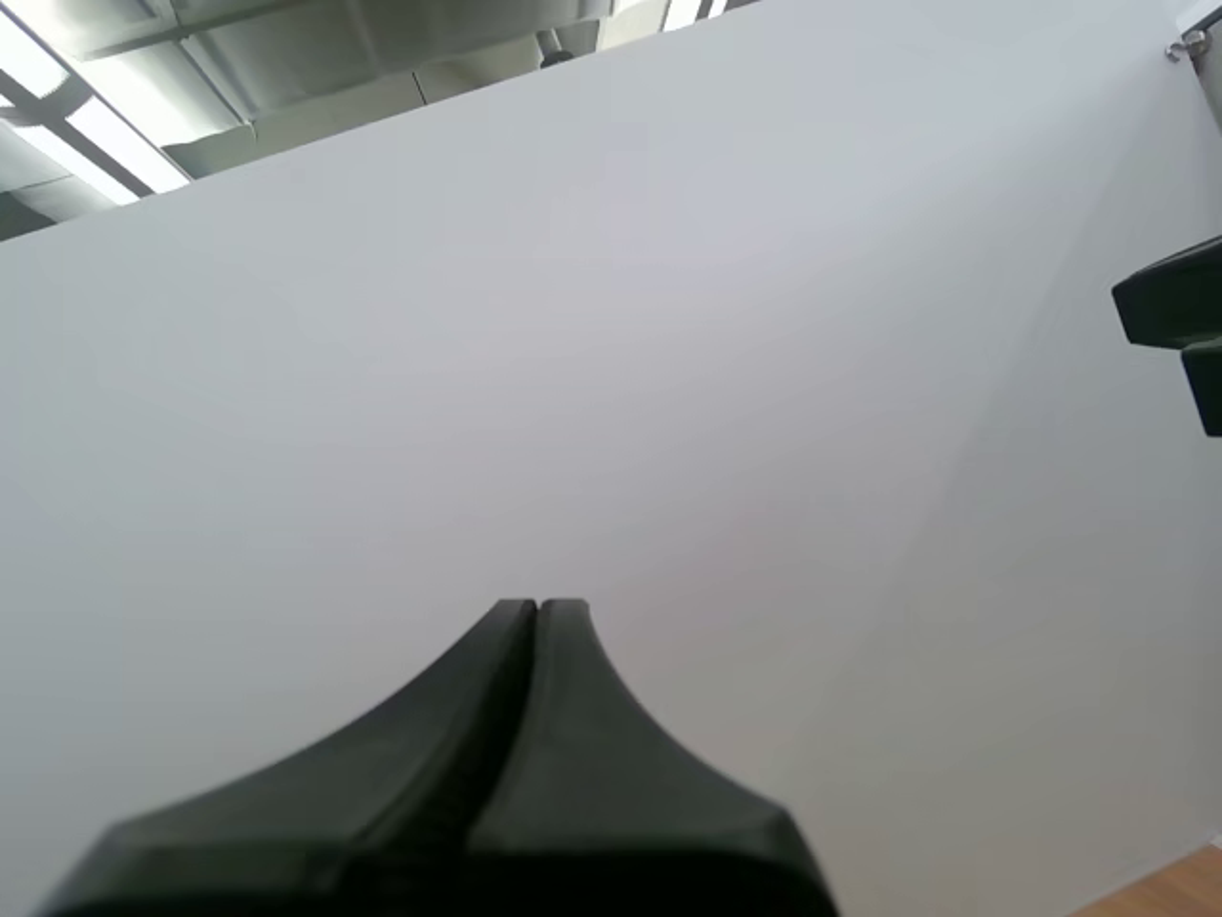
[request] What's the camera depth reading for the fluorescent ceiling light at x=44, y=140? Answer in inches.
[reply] It's 77.7 inches away.
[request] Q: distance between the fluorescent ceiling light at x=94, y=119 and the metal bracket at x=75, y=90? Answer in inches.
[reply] roughly 3.3 inches
